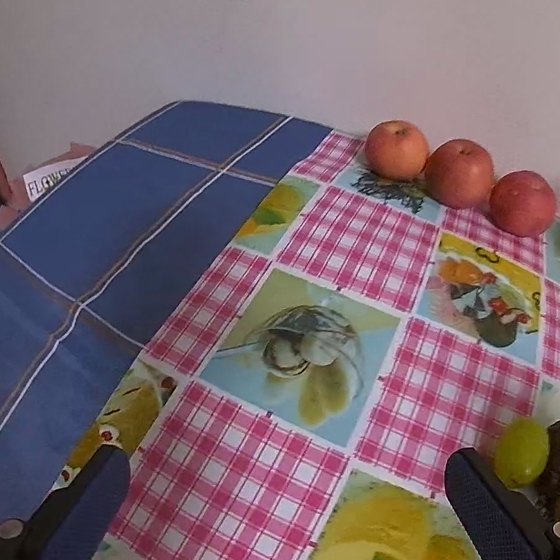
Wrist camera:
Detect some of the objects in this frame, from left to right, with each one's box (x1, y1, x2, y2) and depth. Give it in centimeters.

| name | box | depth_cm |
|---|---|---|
| red apple | [364, 120, 429, 181] | 35.4 |
| red apple | [425, 139, 494, 209] | 33.0 |
| red apple | [490, 170, 558, 237] | 31.2 |
| green fruit | [493, 418, 549, 489] | 20.0 |

